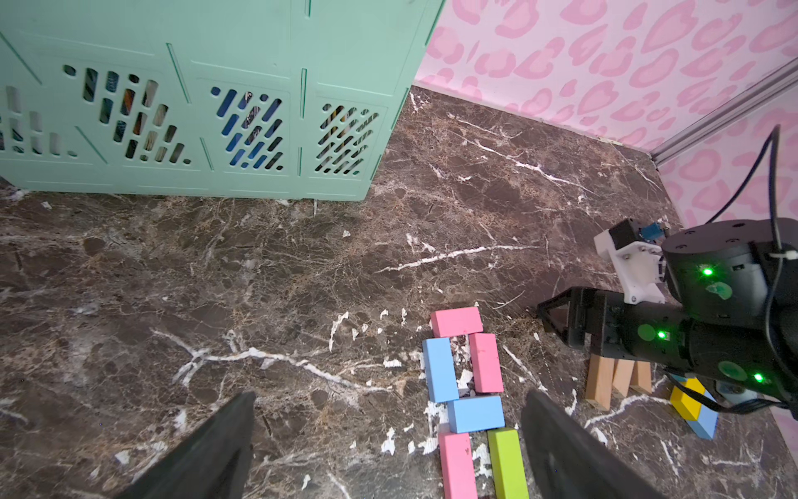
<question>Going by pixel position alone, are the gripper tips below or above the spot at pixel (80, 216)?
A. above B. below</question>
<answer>B.</answer>
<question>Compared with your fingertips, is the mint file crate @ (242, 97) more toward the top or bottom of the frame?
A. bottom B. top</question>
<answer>B.</answer>
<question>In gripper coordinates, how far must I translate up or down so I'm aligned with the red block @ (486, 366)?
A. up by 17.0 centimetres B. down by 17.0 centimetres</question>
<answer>B.</answer>
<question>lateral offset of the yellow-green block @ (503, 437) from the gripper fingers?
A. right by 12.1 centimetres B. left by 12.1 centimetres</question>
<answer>A.</answer>
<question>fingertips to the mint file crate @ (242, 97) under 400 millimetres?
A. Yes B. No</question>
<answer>A.</answer>
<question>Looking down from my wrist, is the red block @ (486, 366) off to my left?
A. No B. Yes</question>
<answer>A.</answer>
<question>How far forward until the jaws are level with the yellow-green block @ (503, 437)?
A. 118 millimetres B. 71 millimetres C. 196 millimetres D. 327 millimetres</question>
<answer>A.</answer>
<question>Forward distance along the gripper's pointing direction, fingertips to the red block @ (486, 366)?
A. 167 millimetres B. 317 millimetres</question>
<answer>A.</answer>
